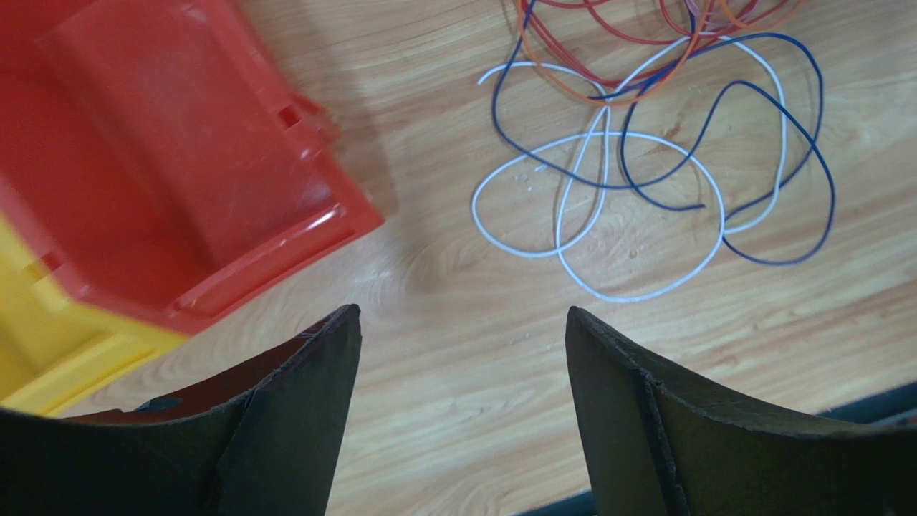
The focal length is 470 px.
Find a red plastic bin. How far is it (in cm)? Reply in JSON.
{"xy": [180, 196], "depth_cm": 25.5}
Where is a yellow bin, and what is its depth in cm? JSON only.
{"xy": [46, 377], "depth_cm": 23.0}
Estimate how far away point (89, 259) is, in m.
0.194
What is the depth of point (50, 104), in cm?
22.4
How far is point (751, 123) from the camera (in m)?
0.266
